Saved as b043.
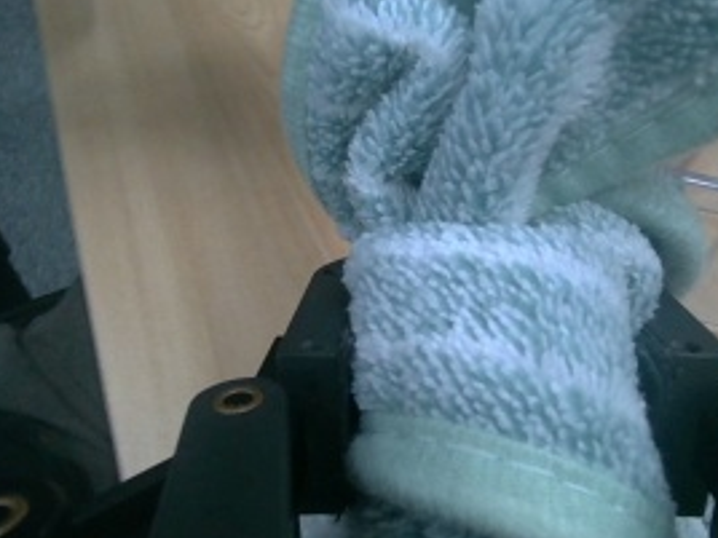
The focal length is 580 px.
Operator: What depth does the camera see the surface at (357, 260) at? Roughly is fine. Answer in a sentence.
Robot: The camera is separated from the surface at (357, 260) by 81 millimetres.
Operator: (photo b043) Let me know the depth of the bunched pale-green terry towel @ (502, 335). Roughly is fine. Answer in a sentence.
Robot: The bunched pale-green terry towel @ (502, 335) appears at a camera distance of 68 millimetres.
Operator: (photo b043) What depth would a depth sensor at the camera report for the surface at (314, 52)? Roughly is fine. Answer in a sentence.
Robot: The surface at (314, 52) lies at roughly 80 millimetres from the camera.
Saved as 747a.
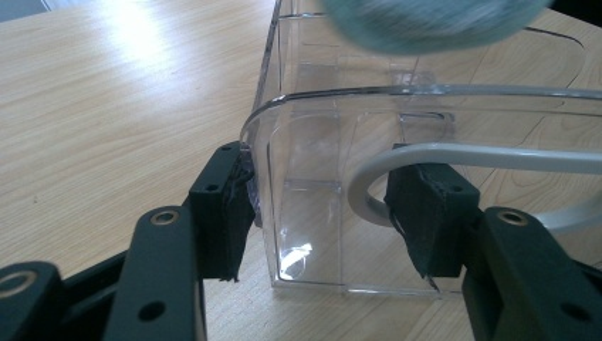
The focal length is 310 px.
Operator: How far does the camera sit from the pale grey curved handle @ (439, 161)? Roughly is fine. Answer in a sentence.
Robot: The pale grey curved handle @ (439, 161) sits 91 millimetres from the camera.
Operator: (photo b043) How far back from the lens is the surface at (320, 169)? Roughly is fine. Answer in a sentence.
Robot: The camera sees the surface at (320, 169) at a depth of 87 millimetres.
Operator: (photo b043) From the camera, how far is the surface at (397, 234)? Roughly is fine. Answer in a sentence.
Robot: The image puts the surface at (397, 234) at a depth of 78 millimetres.
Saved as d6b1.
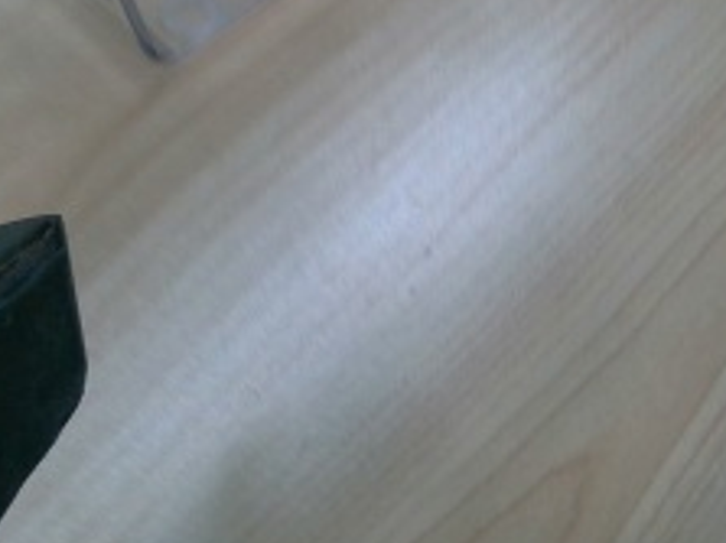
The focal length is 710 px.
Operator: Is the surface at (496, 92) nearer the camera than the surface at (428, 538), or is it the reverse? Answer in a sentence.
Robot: Out of the surface at (496, 92) and the surface at (428, 538), closest to the camera is the surface at (428, 538).
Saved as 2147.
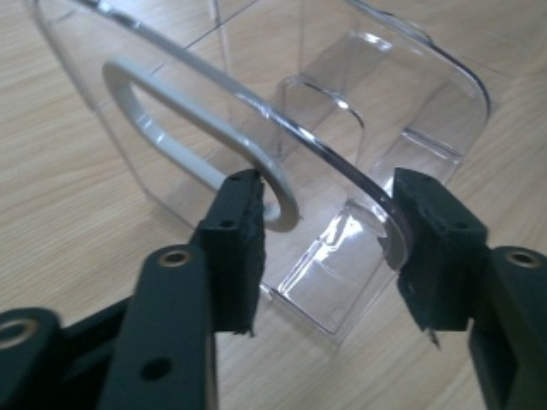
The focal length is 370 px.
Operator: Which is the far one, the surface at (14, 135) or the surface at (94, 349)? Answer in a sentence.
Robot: Checking the surface at (14, 135) against the surface at (94, 349), the farther from the camera turns out to be the surface at (14, 135).
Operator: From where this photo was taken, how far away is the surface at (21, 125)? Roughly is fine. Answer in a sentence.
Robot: The surface at (21, 125) appears at a camera distance of 278 millimetres.
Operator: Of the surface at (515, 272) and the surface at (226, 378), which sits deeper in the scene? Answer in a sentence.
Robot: In this photo, of the surface at (515, 272) and the surface at (226, 378), the more distant one is the surface at (226, 378).
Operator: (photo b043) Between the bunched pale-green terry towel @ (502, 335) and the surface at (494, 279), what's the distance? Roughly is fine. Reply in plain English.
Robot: Straight-line distance, the bunched pale-green terry towel @ (502, 335) to the surface at (494, 279): 7 millimetres.
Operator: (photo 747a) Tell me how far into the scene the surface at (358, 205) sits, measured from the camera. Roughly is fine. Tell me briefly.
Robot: The surface at (358, 205) sits 111 millimetres from the camera.
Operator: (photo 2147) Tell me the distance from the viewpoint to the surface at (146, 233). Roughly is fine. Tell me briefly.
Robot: The surface at (146, 233) sits 233 millimetres from the camera.
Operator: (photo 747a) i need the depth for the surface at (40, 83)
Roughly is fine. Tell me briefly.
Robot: The depth of the surface at (40, 83) is 295 millimetres.
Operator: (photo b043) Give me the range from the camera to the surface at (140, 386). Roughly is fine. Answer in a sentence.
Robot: From the lens, the surface at (140, 386) is about 205 millimetres away.
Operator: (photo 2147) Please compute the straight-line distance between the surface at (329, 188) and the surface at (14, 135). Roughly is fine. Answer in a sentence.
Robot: The direct distance between the surface at (329, 188) and the surface at (14, 135) works out to 222 millimetres.
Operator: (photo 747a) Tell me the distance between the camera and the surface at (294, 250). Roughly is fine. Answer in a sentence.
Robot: The surface at (294, 250) lies at roughly 197 millimetres from the camera.
